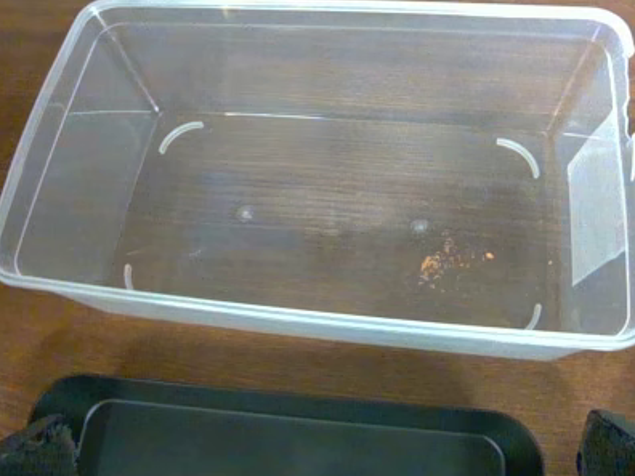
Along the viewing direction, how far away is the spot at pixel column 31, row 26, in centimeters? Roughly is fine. 47 cm
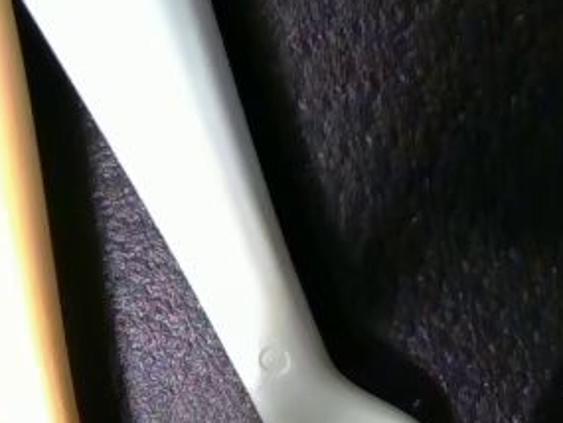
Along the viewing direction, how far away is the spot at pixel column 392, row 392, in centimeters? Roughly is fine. 9 cm
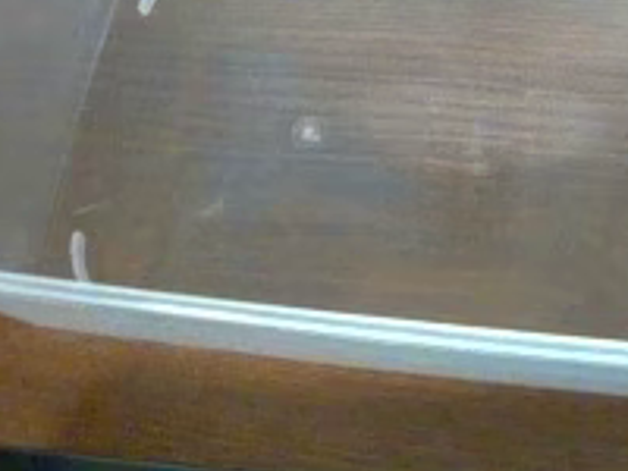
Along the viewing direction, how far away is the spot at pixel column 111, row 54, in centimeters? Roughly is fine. 40 cm
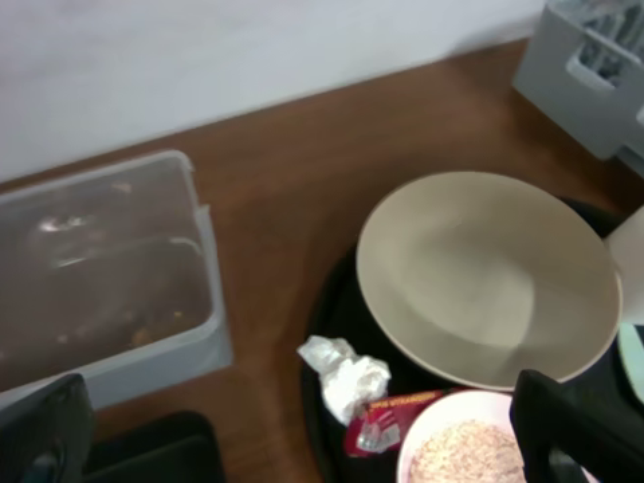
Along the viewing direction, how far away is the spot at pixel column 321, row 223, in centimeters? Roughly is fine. 45 cm
